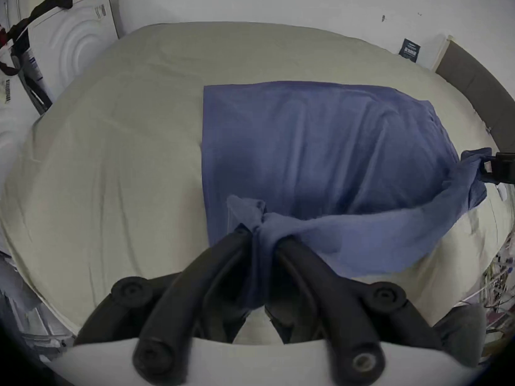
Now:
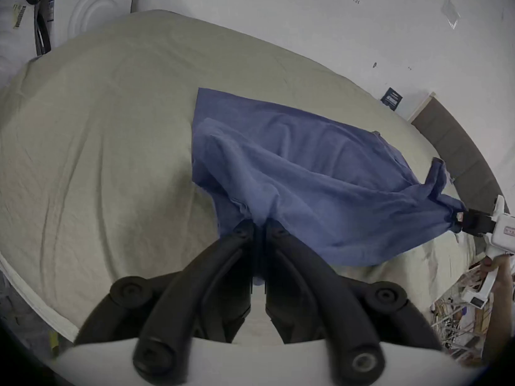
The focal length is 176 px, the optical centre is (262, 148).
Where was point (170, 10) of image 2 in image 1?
[156, 22]
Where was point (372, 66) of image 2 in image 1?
[381, 20]
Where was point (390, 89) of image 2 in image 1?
[406, 40]
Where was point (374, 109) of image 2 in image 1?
[394, 66]
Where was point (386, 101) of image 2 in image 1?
[405, 54]
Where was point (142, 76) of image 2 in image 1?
[141, 106]
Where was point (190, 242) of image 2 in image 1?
hidden
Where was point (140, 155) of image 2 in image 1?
[159, 198]
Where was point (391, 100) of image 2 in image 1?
[410, 52]
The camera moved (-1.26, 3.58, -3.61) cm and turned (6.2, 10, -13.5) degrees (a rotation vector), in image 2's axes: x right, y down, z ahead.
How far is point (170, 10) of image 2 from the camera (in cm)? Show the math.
In image 1: (156, 22)
Lens distortion: too large to triangulate
Estimated depth ≈ 77.0 cm
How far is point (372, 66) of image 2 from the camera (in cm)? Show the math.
In image 1: (381, 20)
Lens distortion: too large to triangulate
Estimated depth ≈ 94.8 cm
